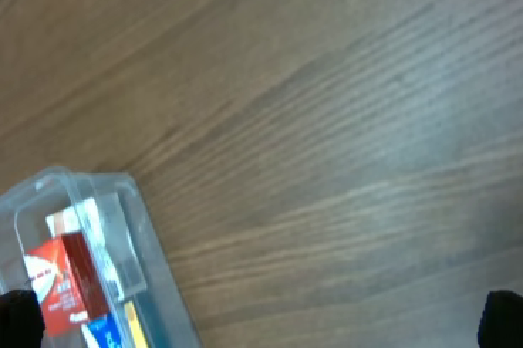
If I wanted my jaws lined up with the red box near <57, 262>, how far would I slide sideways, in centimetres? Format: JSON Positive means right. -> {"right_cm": -19.4}
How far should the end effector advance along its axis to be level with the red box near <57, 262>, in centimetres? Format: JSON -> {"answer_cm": 28.7}
